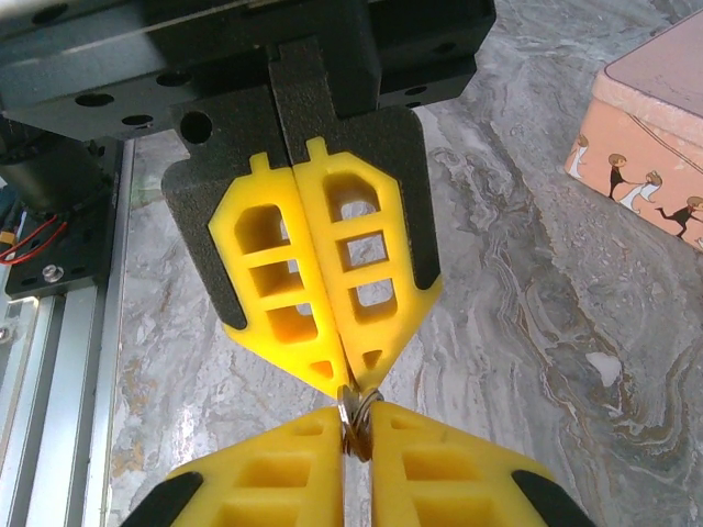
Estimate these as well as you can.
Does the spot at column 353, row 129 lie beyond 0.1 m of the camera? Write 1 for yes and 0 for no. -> 0
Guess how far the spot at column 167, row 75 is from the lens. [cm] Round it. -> 8
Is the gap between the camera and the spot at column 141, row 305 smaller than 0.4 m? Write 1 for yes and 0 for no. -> 1
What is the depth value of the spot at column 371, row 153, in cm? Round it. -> 8
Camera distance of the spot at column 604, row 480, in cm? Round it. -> 22
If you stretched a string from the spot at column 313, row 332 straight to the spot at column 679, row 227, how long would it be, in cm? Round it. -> 32
